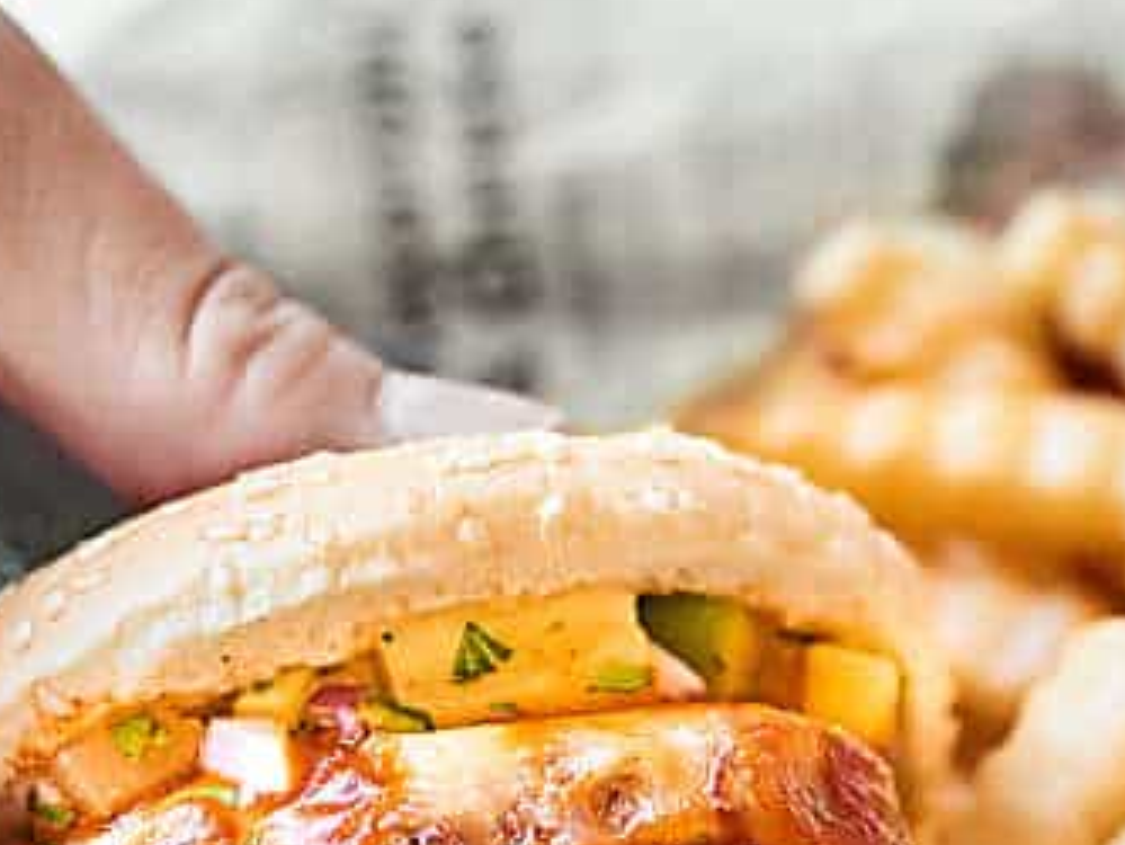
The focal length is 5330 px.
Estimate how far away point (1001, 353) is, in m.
0.586
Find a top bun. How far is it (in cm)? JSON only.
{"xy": [336, 603], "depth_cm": 44.5}
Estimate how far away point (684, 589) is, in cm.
45.4
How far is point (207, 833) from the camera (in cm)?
44.3
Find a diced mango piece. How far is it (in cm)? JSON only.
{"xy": [521, 657], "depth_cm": 45.2}
